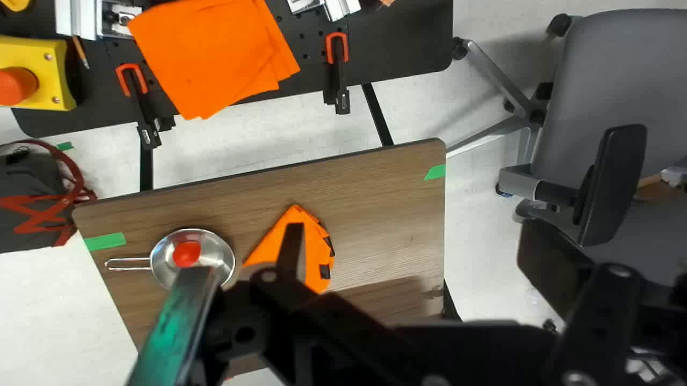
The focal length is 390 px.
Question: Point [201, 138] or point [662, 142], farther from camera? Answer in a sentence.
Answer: I think point [201, 138].

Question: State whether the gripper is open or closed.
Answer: It looks open

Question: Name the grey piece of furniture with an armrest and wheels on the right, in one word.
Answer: Chair

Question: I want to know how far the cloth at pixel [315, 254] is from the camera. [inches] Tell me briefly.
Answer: Somewhere near 28.9 inches.

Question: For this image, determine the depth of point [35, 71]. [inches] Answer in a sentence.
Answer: I'd say 18.4 inches.

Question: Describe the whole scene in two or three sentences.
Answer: A wooden board with a small metal pan and a folded orange cloth on it sits beside a black work surface holding more orange cloth, clamps with red-orange handles and a yellow box with a red button. A grey office chair stands on the pale floor to the right, and a dark bag with red cords is on the left. Parts of the gripper show at the bottom of the view.

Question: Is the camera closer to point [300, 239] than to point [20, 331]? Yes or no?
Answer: yes

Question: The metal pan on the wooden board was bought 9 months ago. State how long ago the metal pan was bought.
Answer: 9 months ago

